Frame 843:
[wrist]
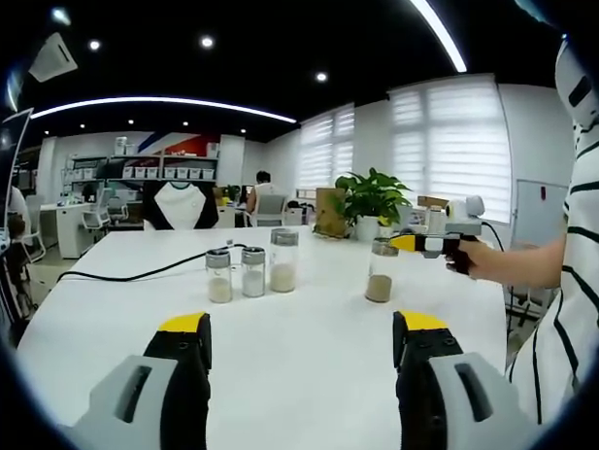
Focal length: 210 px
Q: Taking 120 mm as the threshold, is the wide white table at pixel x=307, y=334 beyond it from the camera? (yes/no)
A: yes
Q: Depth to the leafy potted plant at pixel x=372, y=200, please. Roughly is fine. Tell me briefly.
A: Maybe 874 mm.
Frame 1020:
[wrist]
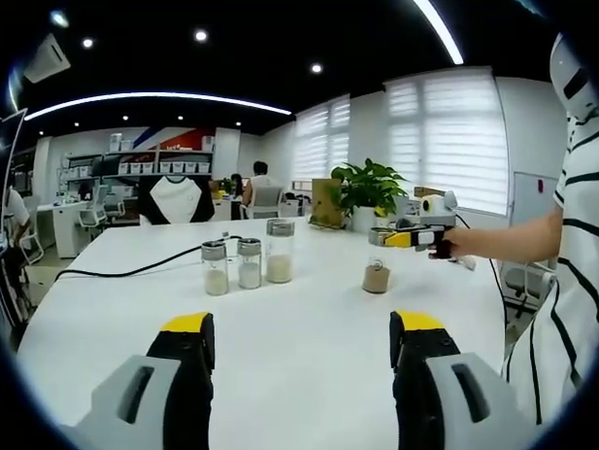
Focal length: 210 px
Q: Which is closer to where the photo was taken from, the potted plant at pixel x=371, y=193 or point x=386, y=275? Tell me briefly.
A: Point x=386, y=275.
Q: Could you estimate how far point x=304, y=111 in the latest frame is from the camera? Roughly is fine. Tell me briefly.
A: About 3945 mm from the camera.
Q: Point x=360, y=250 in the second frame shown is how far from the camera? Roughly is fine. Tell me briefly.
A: The camera is 667 mm from point x=360, y=250 in the second frame shown.
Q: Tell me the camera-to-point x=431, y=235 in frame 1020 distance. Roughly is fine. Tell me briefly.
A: Point x=431, y=235 in frame 1020 sits about 314 mm away.
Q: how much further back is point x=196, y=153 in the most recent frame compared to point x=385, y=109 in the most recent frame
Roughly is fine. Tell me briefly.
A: Approximately 1943 mm.
